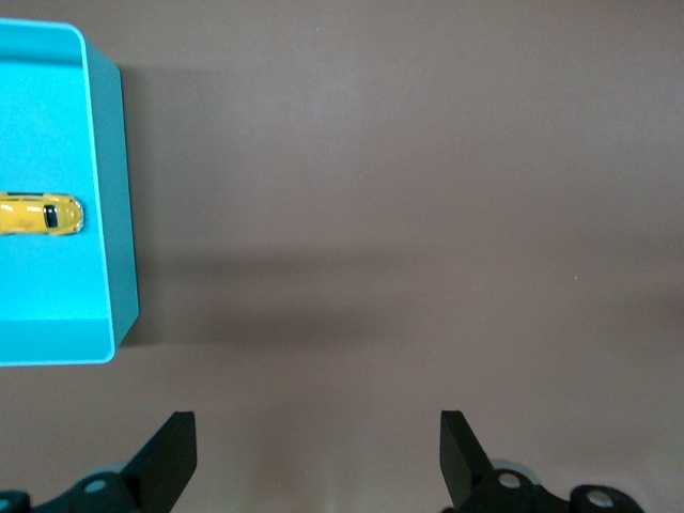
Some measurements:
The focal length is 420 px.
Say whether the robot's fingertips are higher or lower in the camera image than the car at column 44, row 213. lower
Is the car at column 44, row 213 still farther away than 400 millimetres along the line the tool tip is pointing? no
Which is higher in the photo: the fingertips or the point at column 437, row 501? the fingertips
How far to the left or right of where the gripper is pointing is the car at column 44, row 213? left: 32.1 centimetres
